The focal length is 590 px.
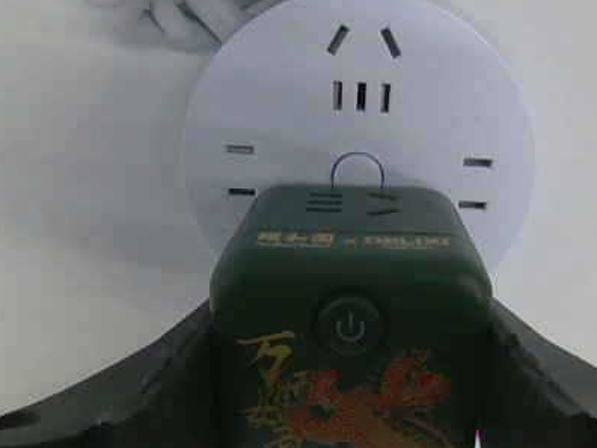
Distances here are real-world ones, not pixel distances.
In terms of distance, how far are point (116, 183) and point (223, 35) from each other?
71 mm

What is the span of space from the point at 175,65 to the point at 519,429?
0.147 meters

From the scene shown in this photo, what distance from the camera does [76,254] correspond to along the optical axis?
22.3 centimetres

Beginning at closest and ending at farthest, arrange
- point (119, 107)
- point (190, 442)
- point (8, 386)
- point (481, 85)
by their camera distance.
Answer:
point (190, 442), point (481, 85), point (119, 107), point (8, 386)

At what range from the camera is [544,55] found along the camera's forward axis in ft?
0.558

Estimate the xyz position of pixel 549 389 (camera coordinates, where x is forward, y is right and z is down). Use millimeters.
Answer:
(84, 37, 25)

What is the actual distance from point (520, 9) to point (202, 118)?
97 millimetres

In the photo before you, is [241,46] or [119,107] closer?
[241,46]

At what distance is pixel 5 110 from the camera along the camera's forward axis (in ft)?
0.677

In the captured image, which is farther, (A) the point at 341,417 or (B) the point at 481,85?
(B) the point at 481,85

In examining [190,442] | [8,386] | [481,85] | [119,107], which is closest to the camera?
[190,442]

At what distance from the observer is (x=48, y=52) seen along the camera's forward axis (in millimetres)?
196

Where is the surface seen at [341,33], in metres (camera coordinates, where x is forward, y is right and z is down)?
(0.150, 0.011, -0.049)

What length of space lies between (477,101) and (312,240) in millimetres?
65

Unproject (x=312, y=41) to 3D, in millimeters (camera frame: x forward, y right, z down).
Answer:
(151, 4, -47)

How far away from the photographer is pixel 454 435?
0.122 m

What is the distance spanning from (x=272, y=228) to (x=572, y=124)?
10.8cm

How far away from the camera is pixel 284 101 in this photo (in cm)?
15.8

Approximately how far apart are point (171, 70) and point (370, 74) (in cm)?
7.1

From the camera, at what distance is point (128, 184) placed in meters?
0.209

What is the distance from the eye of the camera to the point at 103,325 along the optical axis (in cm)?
23.2

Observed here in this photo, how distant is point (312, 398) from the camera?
0.122 meters
